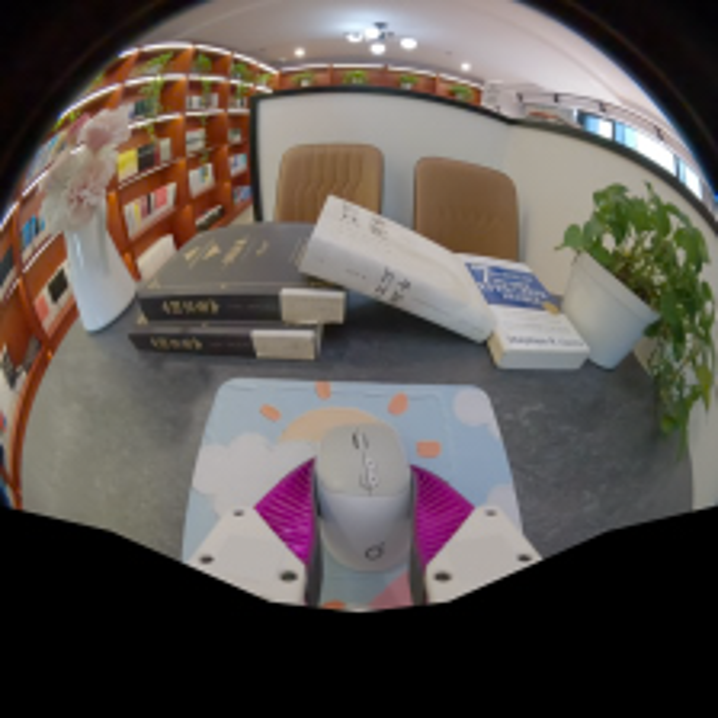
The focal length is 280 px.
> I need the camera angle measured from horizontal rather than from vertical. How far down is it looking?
46 deg
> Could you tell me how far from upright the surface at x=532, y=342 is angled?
87 deg
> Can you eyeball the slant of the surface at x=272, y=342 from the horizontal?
80 deg
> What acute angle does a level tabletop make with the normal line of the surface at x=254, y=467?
89 deg
